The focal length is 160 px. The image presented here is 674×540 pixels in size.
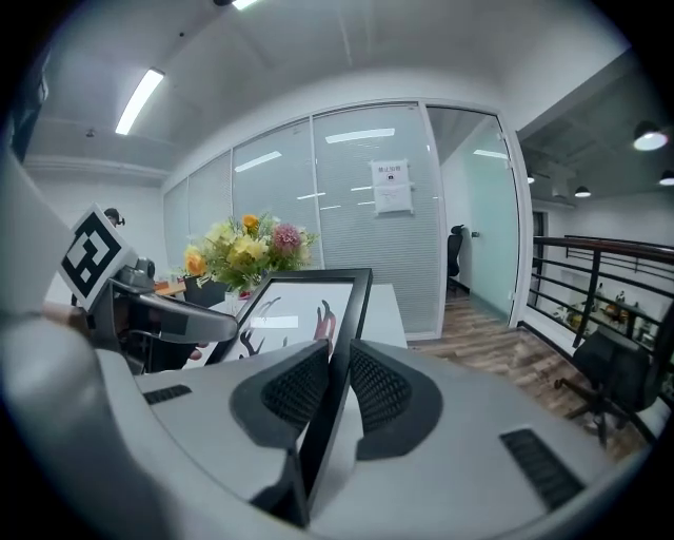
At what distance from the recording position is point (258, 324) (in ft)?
0.506

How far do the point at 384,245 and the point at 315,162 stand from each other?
1.033m

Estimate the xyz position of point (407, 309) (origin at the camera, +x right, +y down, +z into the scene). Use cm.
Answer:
(65.6, 42.1, 143.9)

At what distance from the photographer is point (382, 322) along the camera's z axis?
519 millimetres

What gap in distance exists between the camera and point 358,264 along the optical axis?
4.797ft

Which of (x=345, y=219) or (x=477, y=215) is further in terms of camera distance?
(x=477, y=215)

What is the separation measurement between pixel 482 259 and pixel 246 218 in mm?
2584

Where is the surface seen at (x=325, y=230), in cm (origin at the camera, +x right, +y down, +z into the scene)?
(-12.5, -33.5, 146.9)

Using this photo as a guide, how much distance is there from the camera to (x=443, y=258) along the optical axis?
4.173 feet

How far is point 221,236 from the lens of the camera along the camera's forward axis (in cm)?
25.4

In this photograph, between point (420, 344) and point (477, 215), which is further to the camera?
point (477, 215)

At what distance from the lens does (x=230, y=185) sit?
1.621 m

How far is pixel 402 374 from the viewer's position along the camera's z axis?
0.205 feet

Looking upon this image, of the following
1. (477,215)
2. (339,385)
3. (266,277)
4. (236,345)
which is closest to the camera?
(339,385)

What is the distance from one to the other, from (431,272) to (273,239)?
1.415 meters

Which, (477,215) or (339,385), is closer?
(339,385)

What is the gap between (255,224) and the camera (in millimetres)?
332

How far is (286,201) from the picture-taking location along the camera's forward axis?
150.0cm

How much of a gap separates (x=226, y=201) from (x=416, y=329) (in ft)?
8.641

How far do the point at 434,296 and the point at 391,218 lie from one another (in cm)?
83.9

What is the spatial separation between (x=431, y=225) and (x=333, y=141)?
120.4cm

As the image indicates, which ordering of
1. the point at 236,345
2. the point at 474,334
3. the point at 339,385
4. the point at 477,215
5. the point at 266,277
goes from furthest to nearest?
the point at 477,215
the point at 474,334
the point at 266,277
the point at 236,345
the point at 339,385

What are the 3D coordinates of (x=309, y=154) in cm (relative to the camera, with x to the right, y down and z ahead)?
(-29.8, -110.3, 136.9)
